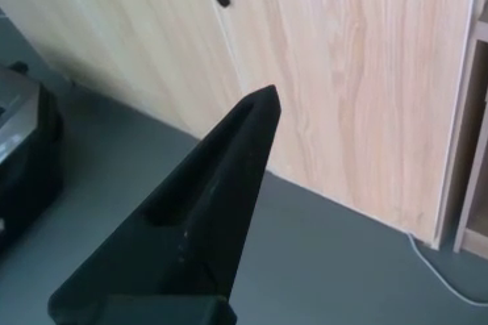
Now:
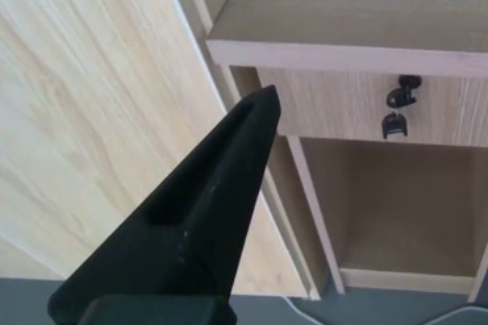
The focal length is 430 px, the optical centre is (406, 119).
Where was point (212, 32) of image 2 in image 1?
[481, 16]
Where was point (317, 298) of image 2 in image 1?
[436, 247]
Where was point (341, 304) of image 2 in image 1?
[453, 260]
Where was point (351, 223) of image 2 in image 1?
[483, 196]
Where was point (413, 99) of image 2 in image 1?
out of view
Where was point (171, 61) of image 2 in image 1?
[445, 28]
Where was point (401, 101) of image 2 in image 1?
out of view
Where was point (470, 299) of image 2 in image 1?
out of view
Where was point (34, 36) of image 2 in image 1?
out of view
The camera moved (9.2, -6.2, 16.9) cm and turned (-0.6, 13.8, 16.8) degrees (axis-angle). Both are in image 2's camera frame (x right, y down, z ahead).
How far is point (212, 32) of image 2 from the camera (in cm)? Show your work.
Match in image 1: (481, 16)
Lens distortion: small
With the camera's turn undone = (481, 16) rotated by (0.6, -13.8, -16.8) degrees = (345, 10)
Disparity in x = 345 − 212 = 133 px
Pixels from centre = 345 − 406 = -61 px
Depth = (focal length × move right − pixels from centre × move ahead) ÷ disparity = (430 × 9.2 − (-61) × 16.9) ÷ 133 = (3956 − (-1030.9)) ÷ 133 = 4986.9 ÷ 133 = 37.5 cm
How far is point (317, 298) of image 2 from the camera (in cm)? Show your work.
Match in image 1: (436, 247)
Lens distortion: small
With the camera's turn undone = (436, 247) rotated by (0.6, -13.8, -16.8) degrees = (369, 243)
Disparity in y = 243 − 298 = -55 px
Pixels from centre = 243 − 119 = 124 px
Depth = (focal length × move down − pixels from centre × move ahead) ÷ disparity = (430 × (-6.2) − 124 × 16.9) ÷ (-55) = (-2666 − 2095.6) ÷ (-55) = -4761.6 ÷ (-55) = 86.6 cm
